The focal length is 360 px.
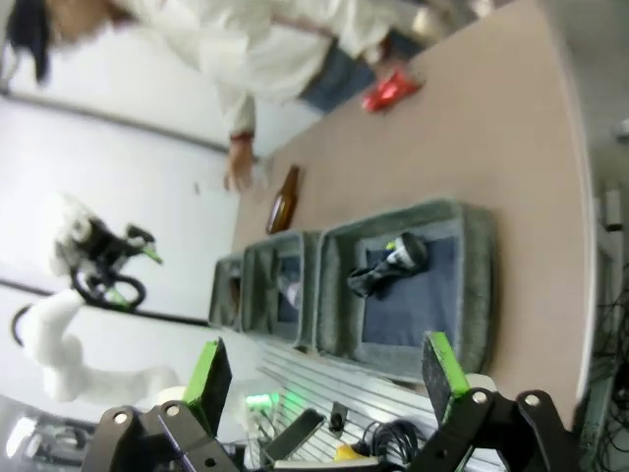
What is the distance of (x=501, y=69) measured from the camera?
1.432ft

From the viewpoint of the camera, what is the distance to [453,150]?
503mm

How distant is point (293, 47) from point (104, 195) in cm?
118.9

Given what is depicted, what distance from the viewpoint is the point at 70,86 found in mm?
1315

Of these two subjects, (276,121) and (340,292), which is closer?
(340,292)

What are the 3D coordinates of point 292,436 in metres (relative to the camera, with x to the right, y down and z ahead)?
(-0.053, 0.447, 0.744)

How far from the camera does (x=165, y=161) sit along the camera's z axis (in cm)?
160.6

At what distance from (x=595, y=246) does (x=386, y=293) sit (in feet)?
1.08

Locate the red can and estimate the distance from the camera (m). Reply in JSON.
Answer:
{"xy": [390, 88], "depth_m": 0.596}

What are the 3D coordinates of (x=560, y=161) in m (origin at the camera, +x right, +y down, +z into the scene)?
(0.292, -0.097, 0.347)

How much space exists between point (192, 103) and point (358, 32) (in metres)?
1.17

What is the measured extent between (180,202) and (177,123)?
403 mm

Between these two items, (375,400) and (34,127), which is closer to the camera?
(375,400)

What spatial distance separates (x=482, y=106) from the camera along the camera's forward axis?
0.47 metres

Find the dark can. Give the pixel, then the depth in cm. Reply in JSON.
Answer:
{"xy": [388, 264], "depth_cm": 49.3}

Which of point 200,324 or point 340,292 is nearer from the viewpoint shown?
point 340,292

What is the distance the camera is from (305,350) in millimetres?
737

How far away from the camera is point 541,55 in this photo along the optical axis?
375 millimetres

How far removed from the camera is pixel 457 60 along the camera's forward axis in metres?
0.52
